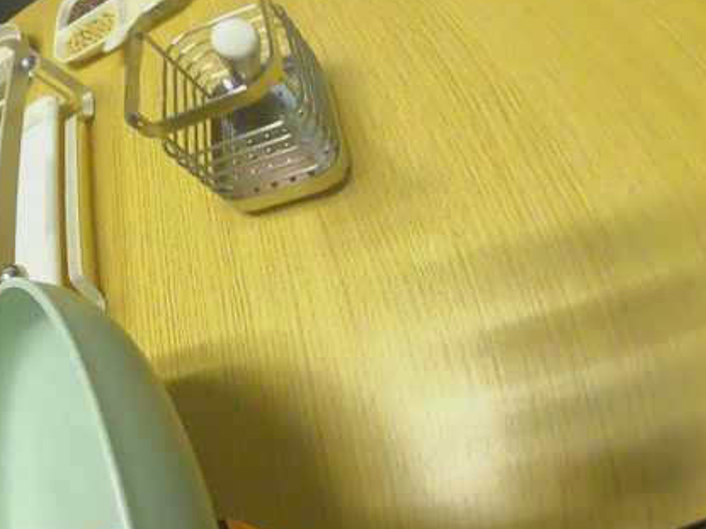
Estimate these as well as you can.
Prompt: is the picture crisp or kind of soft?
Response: kind of soft and a bit blurry

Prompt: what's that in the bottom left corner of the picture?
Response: it's part of a pale green, rounded object that looks like a bowl.

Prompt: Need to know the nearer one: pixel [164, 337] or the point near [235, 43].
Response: The point near [235, 43].

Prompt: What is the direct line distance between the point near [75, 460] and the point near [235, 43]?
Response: 19.9cm.

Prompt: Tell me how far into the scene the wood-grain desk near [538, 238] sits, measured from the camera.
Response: 23.5cm.

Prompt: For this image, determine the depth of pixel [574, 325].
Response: 21.2cm.

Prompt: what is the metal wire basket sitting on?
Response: the wood-grain table

